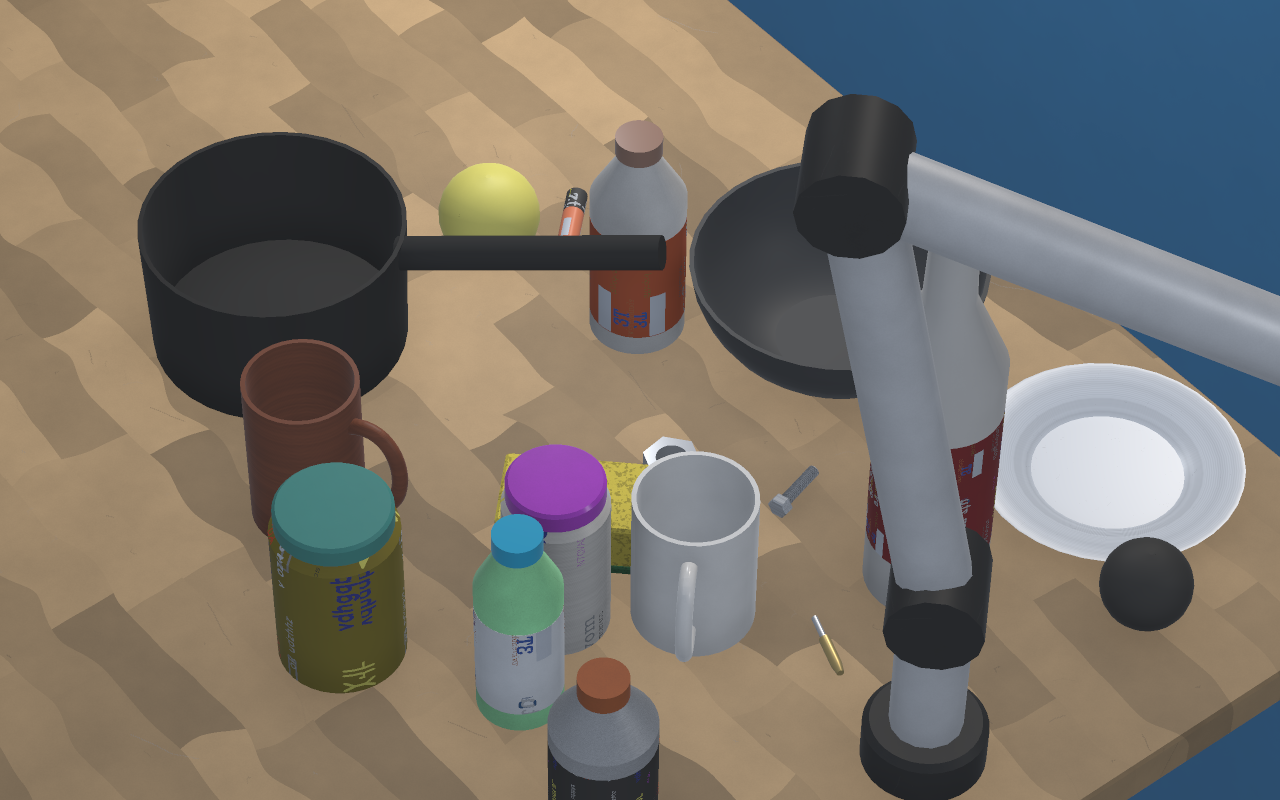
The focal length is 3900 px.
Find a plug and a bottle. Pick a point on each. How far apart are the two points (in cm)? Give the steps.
Plug: pixel (828, 648), depth ≈ 233.6 cm
Bottle: pixel (603, 738), depth ≈ 216.5 cm
Difference across the image ≈ 13.9 cm
Depth difference = 233.6 − 216.5 = 17.1 cm
Straight-line distance = √(difference across the image² + depth difference²) = √(13.9² + 17.1²) = 22.0 cm
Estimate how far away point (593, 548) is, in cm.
227.5
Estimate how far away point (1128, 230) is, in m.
2.892
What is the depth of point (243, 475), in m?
2.439
